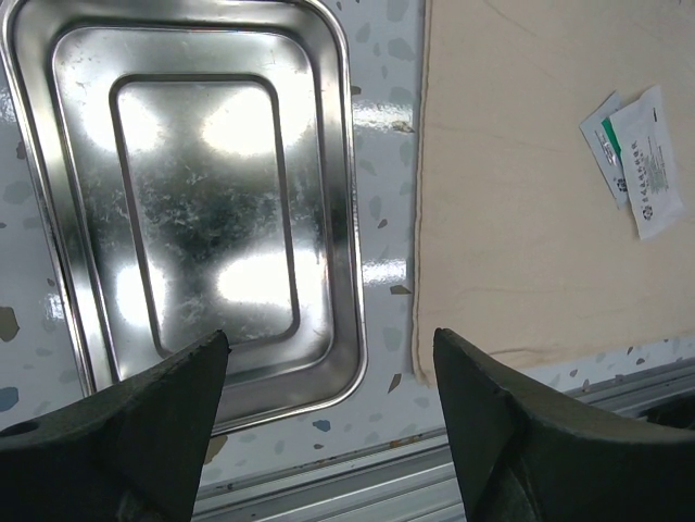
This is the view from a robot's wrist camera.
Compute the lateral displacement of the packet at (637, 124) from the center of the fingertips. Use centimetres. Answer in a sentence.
The off-center distance of the packet at (637, 124) from the gripper centerline is 25.5 cm to the right.

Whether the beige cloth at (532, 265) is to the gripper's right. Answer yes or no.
yes

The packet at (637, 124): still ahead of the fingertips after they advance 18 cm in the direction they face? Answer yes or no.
yes

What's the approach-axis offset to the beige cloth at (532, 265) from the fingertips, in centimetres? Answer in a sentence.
Counting only the direction the gripper points, the beige cloth at (532, 265) is ahead of the jaw tips by 15.9 cm.

